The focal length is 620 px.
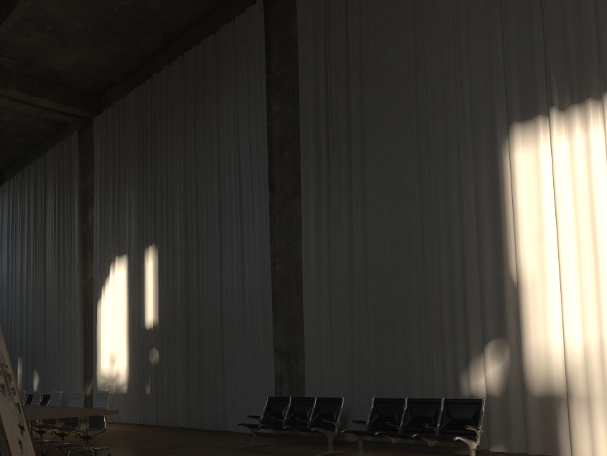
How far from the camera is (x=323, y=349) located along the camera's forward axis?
10662 millimetres

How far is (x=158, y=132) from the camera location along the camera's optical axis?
1573 centimetres

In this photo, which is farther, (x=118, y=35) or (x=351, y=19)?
(x=118, y=35)

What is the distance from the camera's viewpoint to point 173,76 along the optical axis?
15536mm

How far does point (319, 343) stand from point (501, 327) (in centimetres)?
350

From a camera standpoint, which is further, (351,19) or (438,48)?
(351,19)

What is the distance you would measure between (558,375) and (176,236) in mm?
9474

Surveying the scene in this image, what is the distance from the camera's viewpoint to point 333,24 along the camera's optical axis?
37.9 feet

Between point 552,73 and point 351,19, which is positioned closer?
point 552,73

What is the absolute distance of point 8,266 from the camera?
2294 cm

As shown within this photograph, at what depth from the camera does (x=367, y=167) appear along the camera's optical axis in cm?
1049

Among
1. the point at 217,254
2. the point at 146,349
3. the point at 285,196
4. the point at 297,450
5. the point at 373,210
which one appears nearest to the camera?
the point at 297,450

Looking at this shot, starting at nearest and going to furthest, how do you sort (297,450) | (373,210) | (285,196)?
(297,450), (373,210), (285,196)

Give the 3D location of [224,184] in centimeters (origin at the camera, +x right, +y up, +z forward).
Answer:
(-167, 90, 1344)

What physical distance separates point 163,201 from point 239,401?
5.55 meters

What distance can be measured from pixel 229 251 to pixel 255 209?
1.10m

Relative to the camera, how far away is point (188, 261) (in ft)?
46.4

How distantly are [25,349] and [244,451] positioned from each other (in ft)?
46.5

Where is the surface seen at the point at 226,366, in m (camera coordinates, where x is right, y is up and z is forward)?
(-1.60, -2.84, 12.61)

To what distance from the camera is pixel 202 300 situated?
44.2 feet

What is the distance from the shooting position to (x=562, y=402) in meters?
7.47

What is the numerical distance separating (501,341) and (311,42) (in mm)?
6578

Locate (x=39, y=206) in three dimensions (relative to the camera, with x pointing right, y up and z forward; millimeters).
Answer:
(-8816, 675, 21215)
